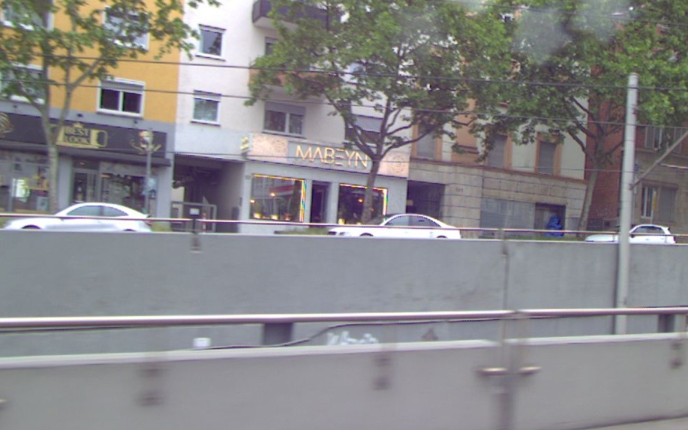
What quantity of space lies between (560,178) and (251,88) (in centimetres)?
1968

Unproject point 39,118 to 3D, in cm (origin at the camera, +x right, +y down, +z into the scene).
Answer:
(-1198, -361, 2960)

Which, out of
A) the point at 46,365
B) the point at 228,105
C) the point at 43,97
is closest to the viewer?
the point at 46,365

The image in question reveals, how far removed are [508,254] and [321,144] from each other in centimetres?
1956

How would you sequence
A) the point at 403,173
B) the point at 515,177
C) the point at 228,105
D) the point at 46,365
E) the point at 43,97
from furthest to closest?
the point at 515,177, the point at 403,173, the point at 228,105, the point at 43,97, the point at 46,365

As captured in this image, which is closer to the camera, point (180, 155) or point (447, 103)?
point (447, 103)

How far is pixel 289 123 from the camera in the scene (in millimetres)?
34242

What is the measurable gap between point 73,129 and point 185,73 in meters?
5.18

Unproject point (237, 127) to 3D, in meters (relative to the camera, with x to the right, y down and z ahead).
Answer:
(-4.68, -3.68, 32.80)

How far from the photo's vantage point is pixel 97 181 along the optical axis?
3047 cm

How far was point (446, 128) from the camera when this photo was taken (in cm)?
3050

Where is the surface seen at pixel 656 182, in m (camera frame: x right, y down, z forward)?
(18.23, -1.81, 42.66)

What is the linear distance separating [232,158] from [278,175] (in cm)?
408

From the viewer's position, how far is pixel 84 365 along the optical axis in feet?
38.7

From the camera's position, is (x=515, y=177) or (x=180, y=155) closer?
(x=180, y=155)

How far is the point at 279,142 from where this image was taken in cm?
3333

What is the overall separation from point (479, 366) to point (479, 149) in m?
33.8

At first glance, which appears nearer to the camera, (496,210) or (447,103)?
(447,103)

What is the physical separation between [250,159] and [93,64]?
881cm

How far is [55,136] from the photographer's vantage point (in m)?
29.8

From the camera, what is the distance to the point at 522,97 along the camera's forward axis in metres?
28.9

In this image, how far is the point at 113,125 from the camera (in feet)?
101

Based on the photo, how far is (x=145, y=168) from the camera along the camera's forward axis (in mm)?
25645
